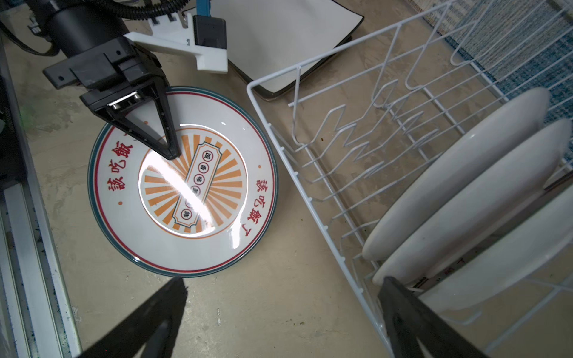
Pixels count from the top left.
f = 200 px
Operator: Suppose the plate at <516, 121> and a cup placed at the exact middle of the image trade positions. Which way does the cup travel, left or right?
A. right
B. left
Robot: A. right
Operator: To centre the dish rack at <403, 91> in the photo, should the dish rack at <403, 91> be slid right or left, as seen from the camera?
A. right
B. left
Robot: B. left
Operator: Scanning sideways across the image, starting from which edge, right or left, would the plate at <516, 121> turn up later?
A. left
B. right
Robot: A. left
